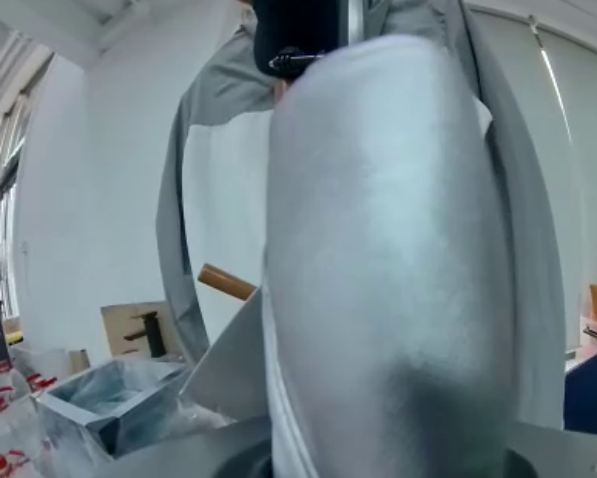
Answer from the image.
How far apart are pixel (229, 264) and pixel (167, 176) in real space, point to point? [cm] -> 18.6 cm.
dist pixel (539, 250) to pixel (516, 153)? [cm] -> 8.9 cm.
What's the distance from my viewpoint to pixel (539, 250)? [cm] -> 12.3 cm.
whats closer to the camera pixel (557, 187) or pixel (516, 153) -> Pixel (516, 153).
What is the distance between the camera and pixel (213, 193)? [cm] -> 34.6 cm.
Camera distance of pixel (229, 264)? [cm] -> 31.1 cm.
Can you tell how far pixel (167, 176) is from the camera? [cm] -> 37.2 cm.
